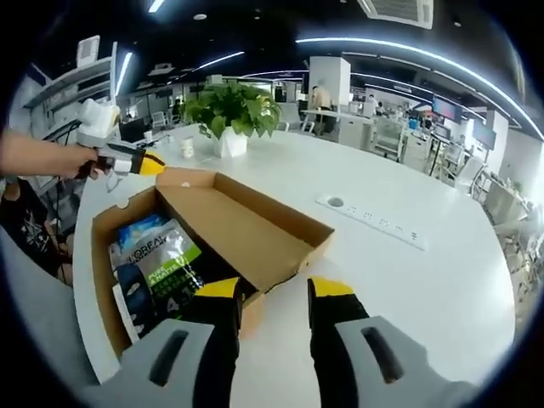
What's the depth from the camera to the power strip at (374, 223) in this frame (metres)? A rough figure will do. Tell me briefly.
That's 0.35 metres.
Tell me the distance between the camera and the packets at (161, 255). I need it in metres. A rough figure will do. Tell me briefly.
The packets at (161, 255) sit about 0.18 metres away.
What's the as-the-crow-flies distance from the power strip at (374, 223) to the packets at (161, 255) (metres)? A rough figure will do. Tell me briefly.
About 0.40 metres apart.
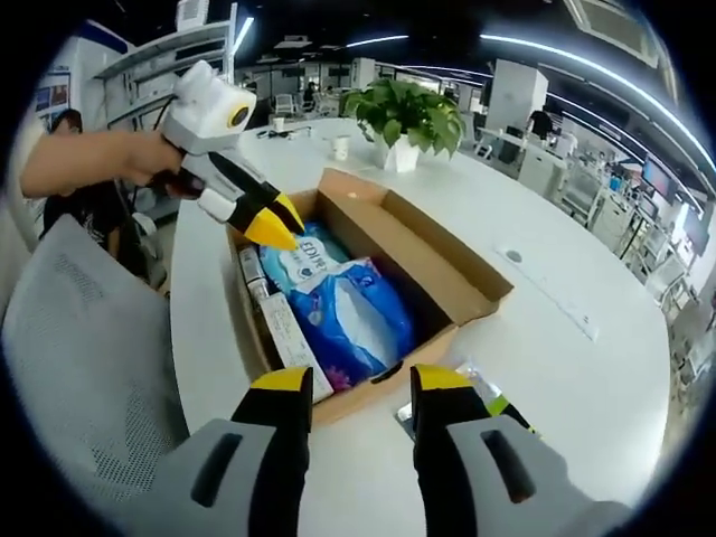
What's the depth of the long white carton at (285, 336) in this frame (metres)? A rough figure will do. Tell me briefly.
That's 0.20 metres.
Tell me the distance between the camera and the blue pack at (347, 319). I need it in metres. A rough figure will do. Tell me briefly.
The blue pack at (347, 319) sits about 0.21 metres away.
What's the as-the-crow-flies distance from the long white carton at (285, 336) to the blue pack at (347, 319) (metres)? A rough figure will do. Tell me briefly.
About 0.06 metres apart.
